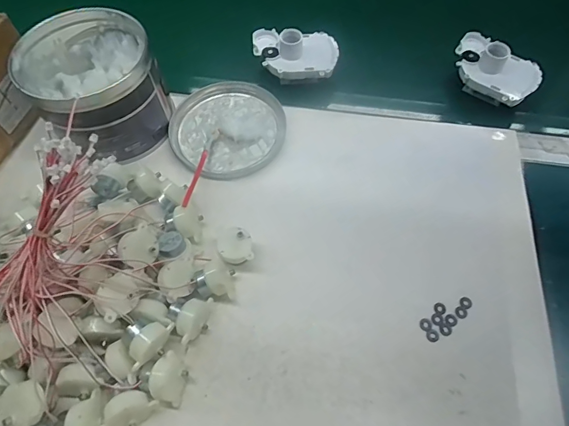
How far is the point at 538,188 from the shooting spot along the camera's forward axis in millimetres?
419

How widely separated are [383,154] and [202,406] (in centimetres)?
30.1

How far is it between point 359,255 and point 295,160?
12.8 centimetres

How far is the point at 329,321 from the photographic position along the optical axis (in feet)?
1.199

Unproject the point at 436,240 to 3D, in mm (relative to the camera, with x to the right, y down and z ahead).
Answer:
(150, 27, 398)

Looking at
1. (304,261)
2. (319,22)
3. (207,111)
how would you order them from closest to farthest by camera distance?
(304,261) < (207,111) < (319,22)

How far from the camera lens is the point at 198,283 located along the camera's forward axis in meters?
0.362

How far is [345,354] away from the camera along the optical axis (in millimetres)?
351

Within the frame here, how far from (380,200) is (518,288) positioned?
0.151 meters

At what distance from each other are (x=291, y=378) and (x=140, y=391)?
0.119 m

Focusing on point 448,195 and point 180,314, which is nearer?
point 180,314

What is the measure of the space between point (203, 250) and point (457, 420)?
0.262 metres

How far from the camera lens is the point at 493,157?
0.434m

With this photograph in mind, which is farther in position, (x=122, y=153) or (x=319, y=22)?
(x=319, y=22)

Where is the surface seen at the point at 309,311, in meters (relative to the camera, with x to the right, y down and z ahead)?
(0.023, 0.089, 0.371)

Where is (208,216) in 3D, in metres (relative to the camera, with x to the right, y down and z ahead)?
(-0.078, 0.003, 0.423)

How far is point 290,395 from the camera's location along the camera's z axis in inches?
13.22

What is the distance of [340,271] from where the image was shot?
389mm

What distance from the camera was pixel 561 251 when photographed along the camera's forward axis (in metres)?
0.389

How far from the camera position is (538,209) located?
0.404m

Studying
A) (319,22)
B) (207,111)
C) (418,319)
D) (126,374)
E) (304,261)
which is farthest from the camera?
(319,22)

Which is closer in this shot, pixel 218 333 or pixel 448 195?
pixel 218 333

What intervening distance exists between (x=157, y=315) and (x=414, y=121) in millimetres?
344
